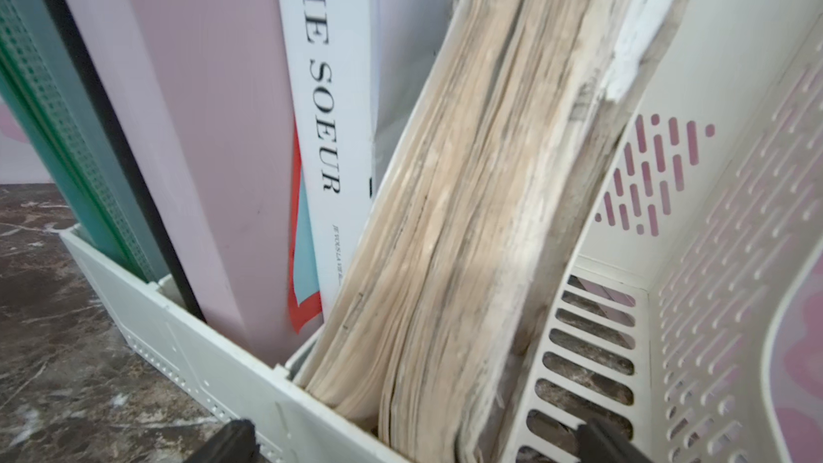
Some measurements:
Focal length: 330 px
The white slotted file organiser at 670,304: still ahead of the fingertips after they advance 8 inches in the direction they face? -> No.
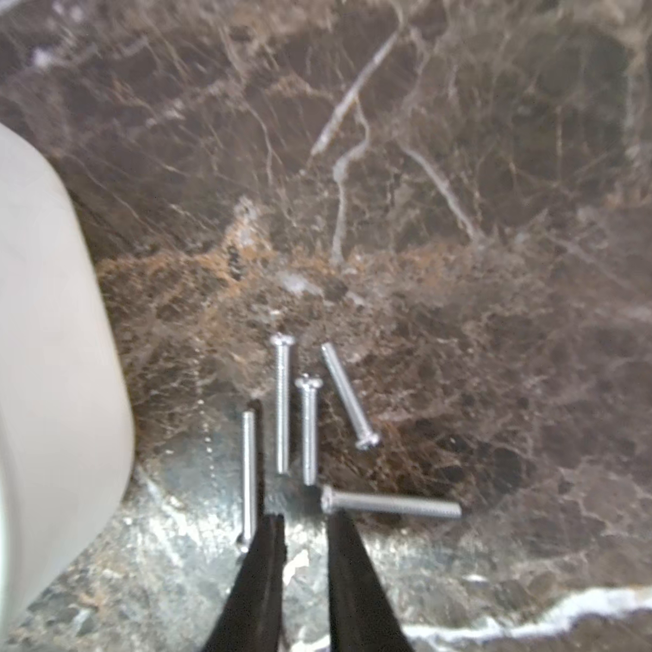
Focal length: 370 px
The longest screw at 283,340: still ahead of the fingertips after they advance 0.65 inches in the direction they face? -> Yes.
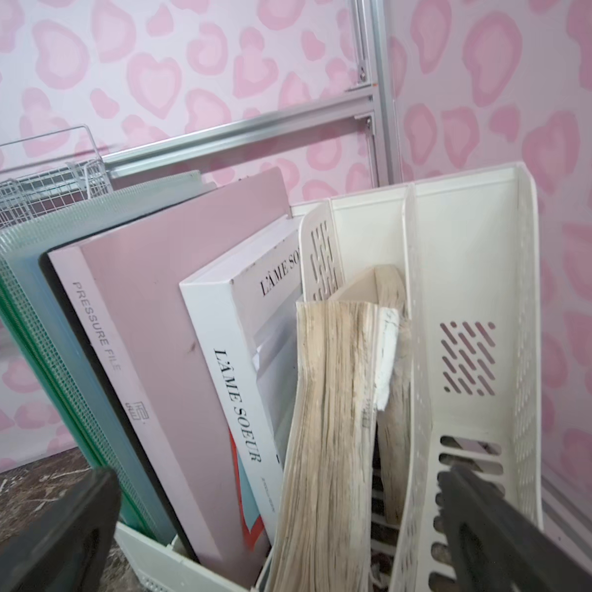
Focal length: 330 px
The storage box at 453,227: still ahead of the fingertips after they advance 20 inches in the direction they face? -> No.
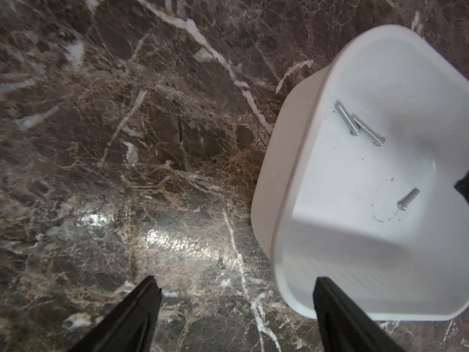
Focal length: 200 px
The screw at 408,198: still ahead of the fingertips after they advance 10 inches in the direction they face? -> No.
